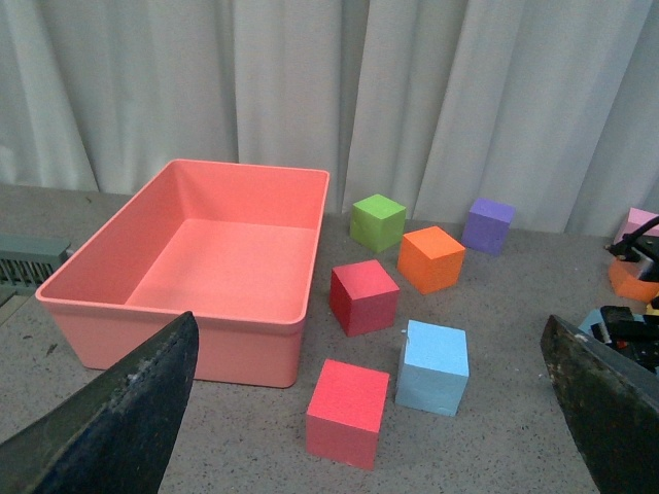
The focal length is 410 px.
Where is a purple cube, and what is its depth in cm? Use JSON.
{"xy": [488, 221], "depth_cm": 63.1}
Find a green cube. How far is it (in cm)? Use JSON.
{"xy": [378, 216], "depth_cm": 61.6}
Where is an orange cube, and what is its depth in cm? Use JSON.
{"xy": [430, 256], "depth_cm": 52.9}
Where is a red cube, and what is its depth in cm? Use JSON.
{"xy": [365, 292], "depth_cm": 46.1}
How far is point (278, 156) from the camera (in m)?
0.701
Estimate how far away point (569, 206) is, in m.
0.697
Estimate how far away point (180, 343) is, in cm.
8.8
